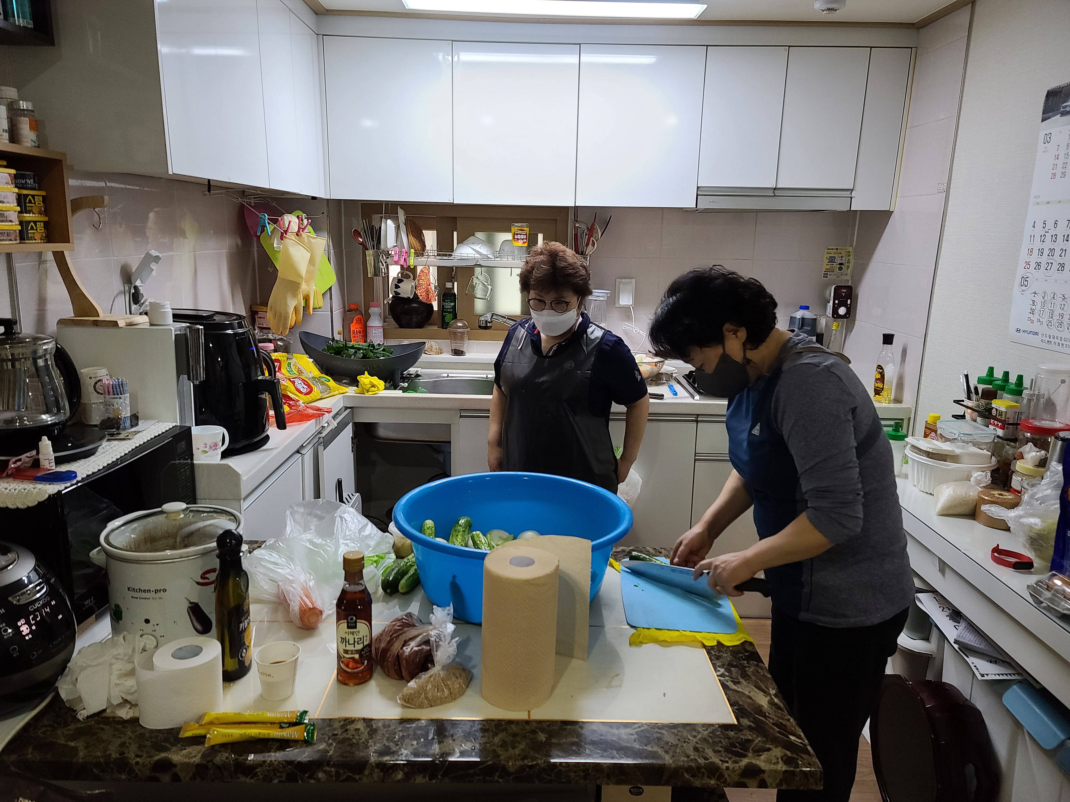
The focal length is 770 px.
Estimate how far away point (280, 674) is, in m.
1.226
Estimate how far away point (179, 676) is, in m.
1.166
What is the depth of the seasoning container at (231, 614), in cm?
127.5
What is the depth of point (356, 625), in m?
1.253
